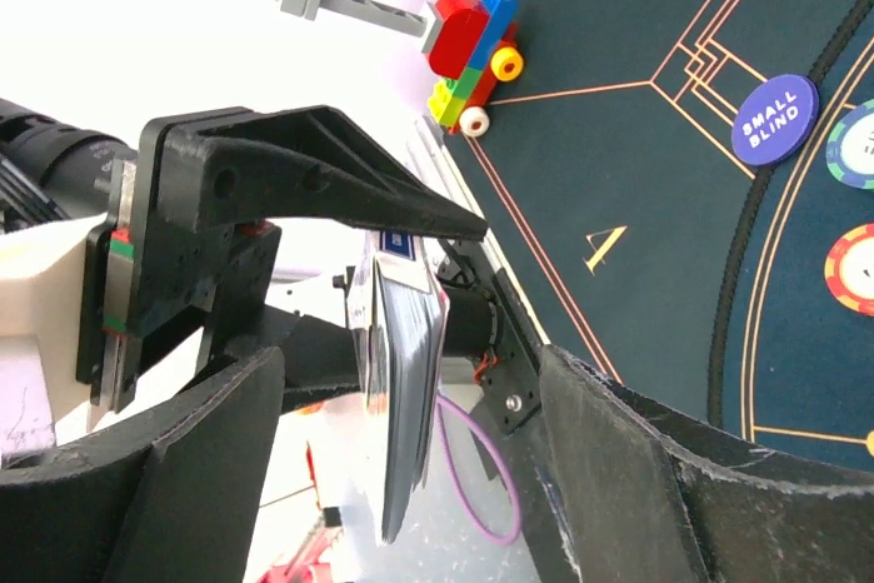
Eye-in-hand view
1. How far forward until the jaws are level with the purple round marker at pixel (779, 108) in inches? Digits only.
7.1
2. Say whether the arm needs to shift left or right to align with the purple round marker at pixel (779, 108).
right
